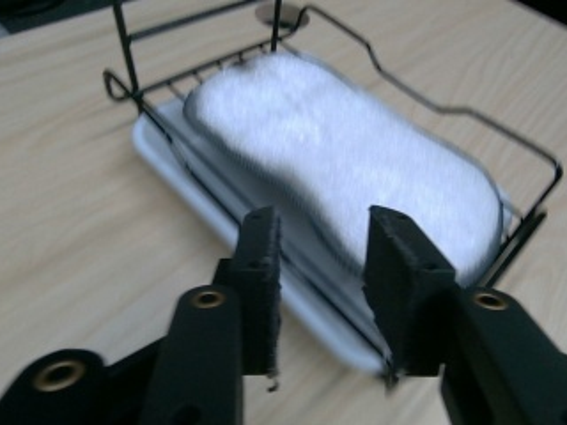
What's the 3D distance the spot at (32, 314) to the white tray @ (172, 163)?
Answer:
roughly 9.4cm
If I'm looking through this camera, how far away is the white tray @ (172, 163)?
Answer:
roughly 20.0cm
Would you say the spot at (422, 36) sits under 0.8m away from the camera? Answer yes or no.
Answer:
yes
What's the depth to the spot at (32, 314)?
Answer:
roughly 17.3cm
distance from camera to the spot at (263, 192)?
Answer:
roughly 20.3cm
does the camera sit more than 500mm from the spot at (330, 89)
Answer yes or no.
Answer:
no
